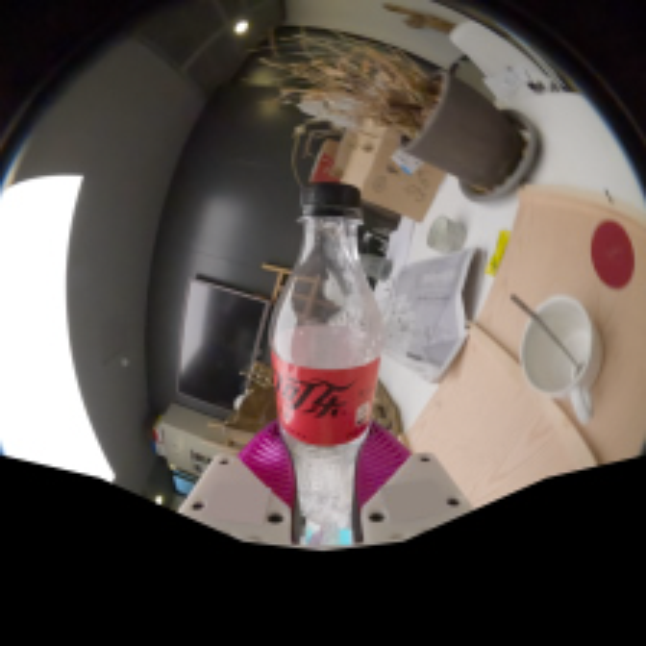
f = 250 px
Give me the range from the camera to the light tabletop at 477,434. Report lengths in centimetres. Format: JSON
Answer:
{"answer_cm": 29.1}
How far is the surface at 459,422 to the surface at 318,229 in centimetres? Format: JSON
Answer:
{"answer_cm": 38.4}
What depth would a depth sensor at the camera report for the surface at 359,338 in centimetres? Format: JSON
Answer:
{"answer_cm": 9.3}
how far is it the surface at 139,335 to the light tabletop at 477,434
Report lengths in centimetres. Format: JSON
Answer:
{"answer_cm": 327.4}
